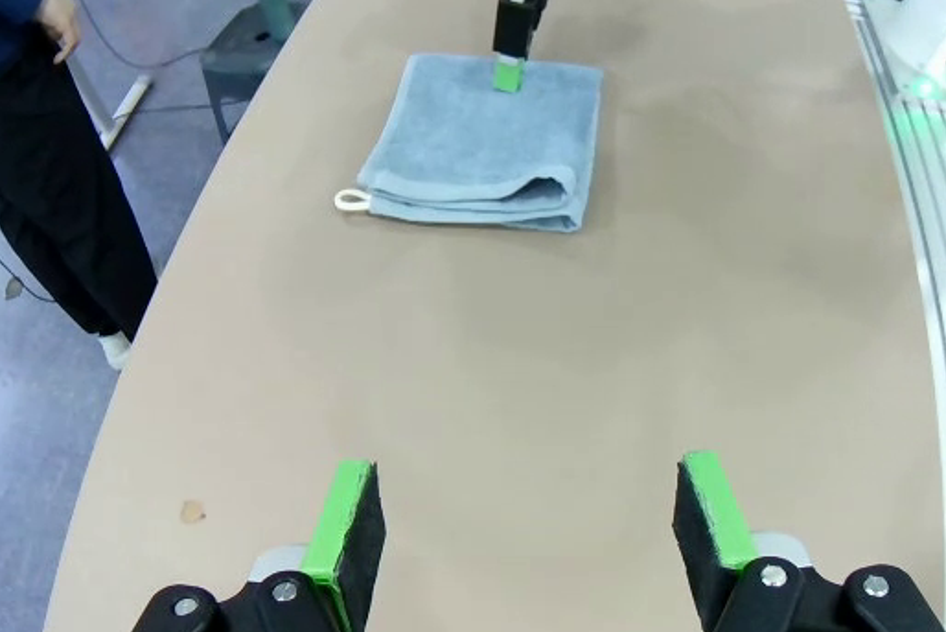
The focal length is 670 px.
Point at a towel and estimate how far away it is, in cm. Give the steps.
Pixel: (470, 152)
Opposite edges: (381, 134), (594, 150)
Size in pixels = √((594 - 381)² + (150 - 134)²) = 214 px
Real size ≈ 18.0 cm
Depth = focal length × real size / size in pixels = 670 × 18.0 / 214 = 56.4 cm
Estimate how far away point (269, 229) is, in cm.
50.5
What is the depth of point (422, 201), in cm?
51.0
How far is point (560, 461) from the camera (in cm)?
40.5
